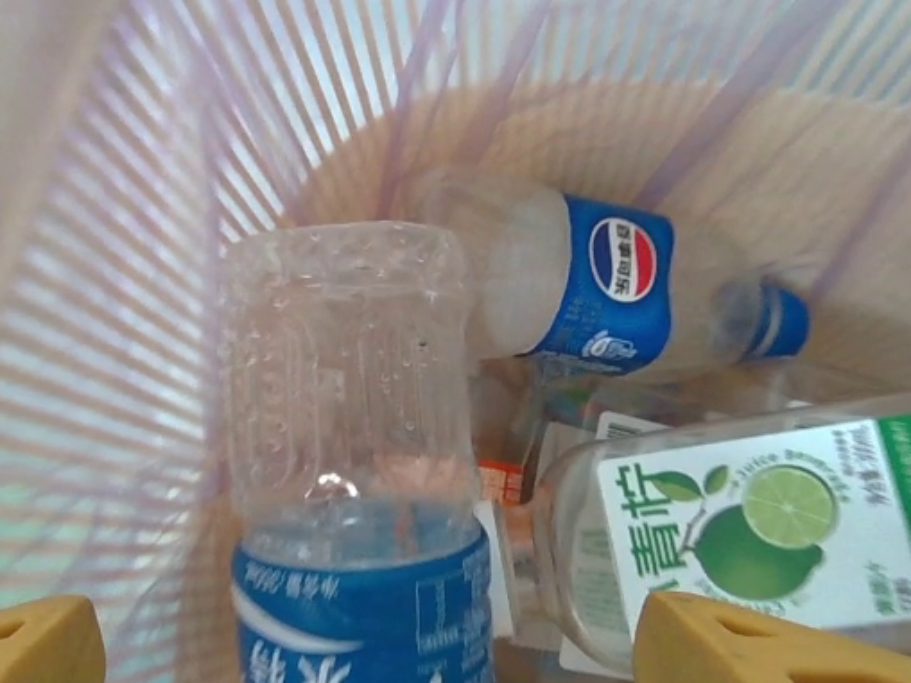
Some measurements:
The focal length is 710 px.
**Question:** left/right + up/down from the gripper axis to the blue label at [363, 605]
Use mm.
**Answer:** Go 1 mm left and 39 mm down.

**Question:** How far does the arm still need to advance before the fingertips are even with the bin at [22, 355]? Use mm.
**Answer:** Close to 28 mm.

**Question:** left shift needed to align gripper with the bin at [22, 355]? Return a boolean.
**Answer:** True

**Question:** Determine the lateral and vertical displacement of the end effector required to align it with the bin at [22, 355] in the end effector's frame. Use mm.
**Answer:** The gripper should go 52 mm left and 27 mm up.

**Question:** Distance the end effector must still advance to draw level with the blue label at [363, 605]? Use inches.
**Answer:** The blue label at [363, 605] is 1.7 in ahead.

